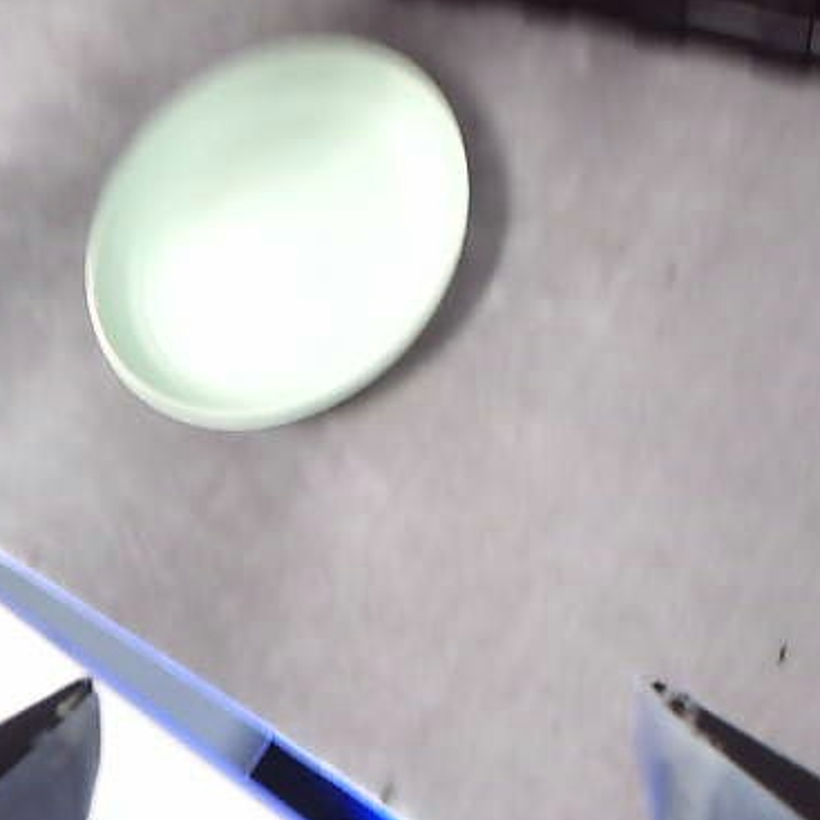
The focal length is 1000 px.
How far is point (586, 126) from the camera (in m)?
0.461
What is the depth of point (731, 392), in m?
0.405
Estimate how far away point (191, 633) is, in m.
0.463
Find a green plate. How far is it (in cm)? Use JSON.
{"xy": [282, 217], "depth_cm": 50.4}
